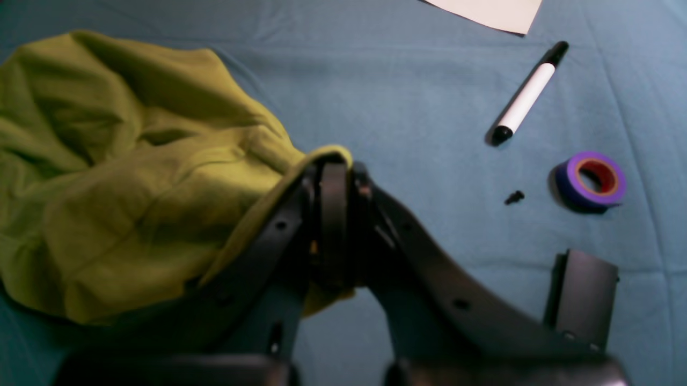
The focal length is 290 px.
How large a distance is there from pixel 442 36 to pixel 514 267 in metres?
0.257

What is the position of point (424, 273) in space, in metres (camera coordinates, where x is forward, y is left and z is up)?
(0.064, -0.017, -0.017)

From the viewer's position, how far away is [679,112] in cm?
30.9

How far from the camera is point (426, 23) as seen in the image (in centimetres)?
33.7

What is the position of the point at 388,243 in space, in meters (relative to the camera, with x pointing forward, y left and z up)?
(0.079, -0.012, -0.013)

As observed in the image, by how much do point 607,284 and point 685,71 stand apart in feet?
0.948

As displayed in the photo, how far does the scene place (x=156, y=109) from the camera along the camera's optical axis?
0.753ft

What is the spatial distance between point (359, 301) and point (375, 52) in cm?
25.7

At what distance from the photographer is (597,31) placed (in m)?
0.342

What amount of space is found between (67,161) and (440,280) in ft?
0.911

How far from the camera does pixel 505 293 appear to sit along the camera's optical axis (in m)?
0.246

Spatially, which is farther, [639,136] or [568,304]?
[639,136]

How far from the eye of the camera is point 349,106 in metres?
0.298

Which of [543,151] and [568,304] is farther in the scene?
[543,151]

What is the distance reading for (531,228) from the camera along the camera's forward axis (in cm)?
26.4

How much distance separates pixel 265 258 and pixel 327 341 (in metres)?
0.189

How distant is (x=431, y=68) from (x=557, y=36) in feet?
0.530

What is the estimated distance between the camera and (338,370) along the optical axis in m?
0.224

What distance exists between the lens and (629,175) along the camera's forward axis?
283 millimetres

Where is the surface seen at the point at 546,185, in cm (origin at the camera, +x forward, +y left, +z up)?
(27.8, -19.2, 0.8)
